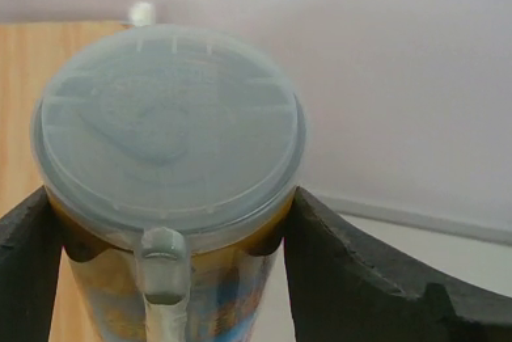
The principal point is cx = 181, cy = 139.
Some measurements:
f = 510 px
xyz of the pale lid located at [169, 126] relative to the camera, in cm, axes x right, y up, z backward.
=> [-0.3, 0.3, -11.5]
